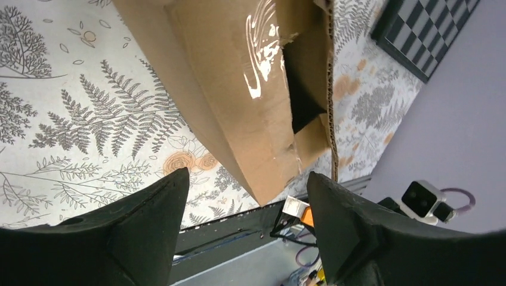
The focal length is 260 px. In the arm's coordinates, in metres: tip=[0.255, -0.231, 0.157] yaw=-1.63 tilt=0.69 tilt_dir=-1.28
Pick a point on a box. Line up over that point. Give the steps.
Box: at (237, 53)
Where the gripper would land: (156, 90)
Error right in the picture ≈ 0.007 m
Error up in the picture ≈ 0.066 m
Picture right, in the arm's axes = (cos(yaw), sin(yaw)) = (cos(-1.63), sin(-1.63)) = (-0.059, -0.998)
Picture up, in the arm's axes = (-sin(yaw), cos(yaw)) = (0.998, -0.059)
Move = error right × picture right + error up × picture up = 0.007 × (-0.059, -0.998) + 0.066 × (0.998, -0.059) = (0.065, -0.011) m
New position = tip + move = (0.255, -0.231) + (0.065, -0.011) = (0.320, -0.242) m
Distance to move = √(0.065² + (-0.011)²) = 0.066 m
Already lined up (within 0.02 m)? 0.066 ≥ 0.02, so no
